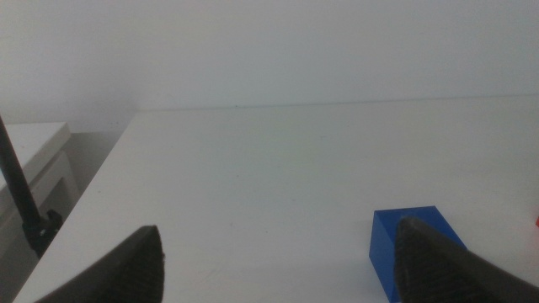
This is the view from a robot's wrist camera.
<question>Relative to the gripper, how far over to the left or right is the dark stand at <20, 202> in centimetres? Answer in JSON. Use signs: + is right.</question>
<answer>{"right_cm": -27.9}</answer>
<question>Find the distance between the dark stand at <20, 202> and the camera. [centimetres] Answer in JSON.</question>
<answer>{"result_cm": 42.5}</answer>
